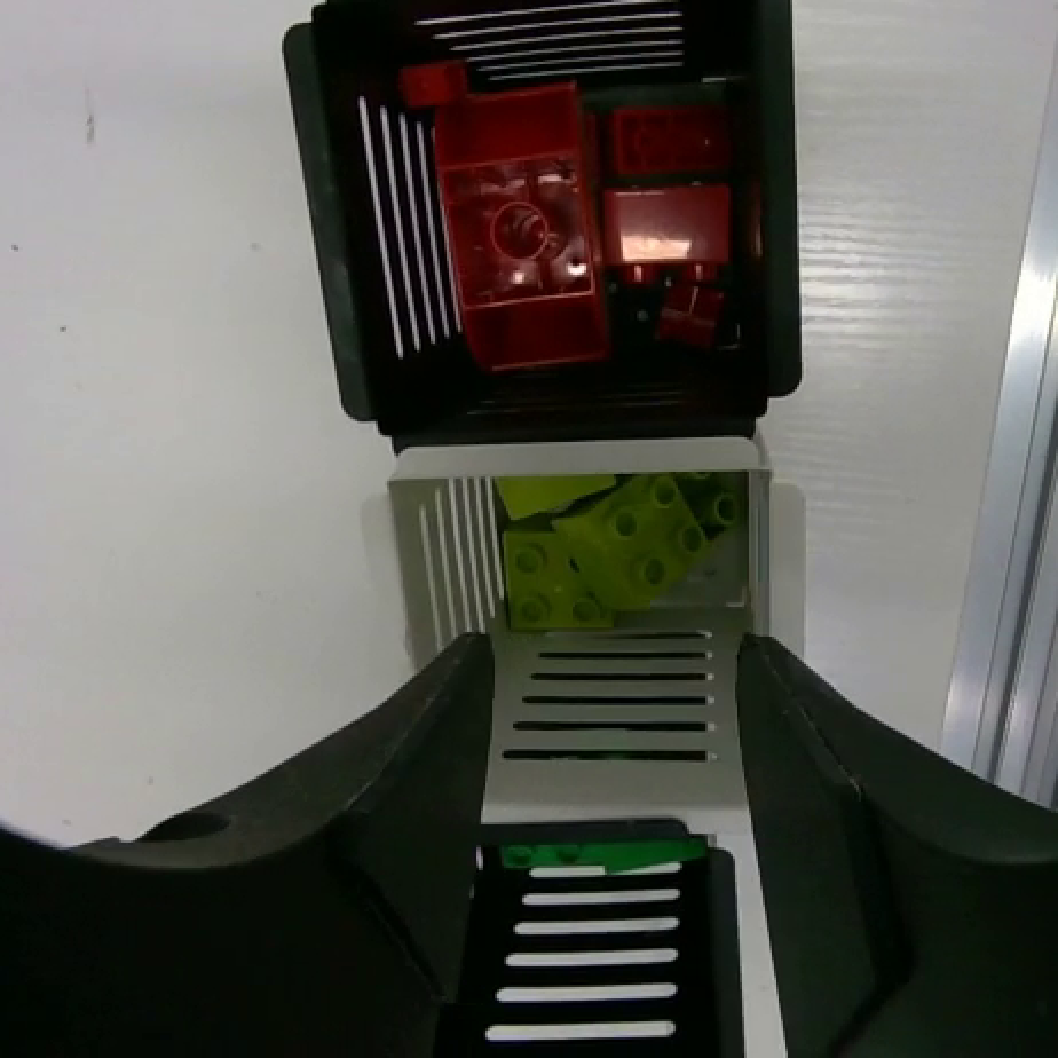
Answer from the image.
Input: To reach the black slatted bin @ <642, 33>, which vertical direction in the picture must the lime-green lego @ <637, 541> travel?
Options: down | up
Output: up
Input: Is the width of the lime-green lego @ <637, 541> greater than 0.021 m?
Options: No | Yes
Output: Yes
